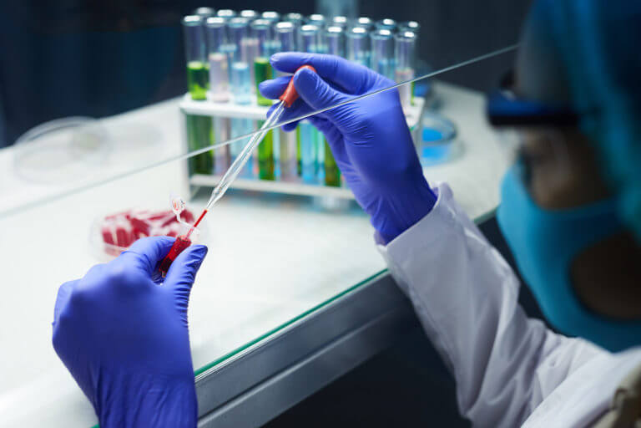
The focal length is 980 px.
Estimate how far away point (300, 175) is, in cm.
84.0
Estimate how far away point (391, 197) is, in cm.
73.0
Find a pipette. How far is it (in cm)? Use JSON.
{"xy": [234, 170], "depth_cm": 76.7}
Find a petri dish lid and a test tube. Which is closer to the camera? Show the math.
Petri dish lid: at (62, 150), depth ≈ 96.1 cm
Test tube: at (261, 76), depth ≈ 79.5 cm
Compare the depths: 79.5 < 96.1
Closer: test tube
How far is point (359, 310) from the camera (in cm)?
75.4
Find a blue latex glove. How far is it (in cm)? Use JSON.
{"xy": [360, 135], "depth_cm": 72.4}
